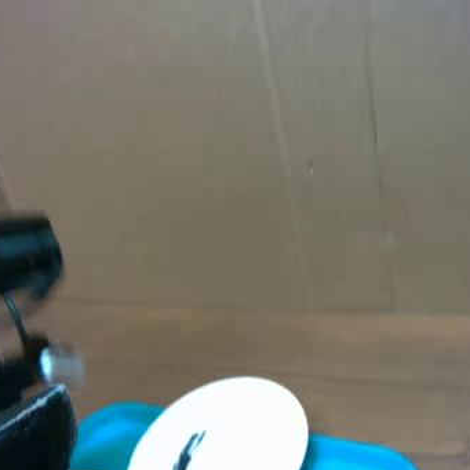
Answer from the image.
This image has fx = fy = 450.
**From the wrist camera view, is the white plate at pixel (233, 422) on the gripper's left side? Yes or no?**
Yes.

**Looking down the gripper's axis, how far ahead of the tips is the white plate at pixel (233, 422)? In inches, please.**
Approx. 11.8in.

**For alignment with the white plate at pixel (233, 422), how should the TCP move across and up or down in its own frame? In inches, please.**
Left 2.4in / down 12.4in.

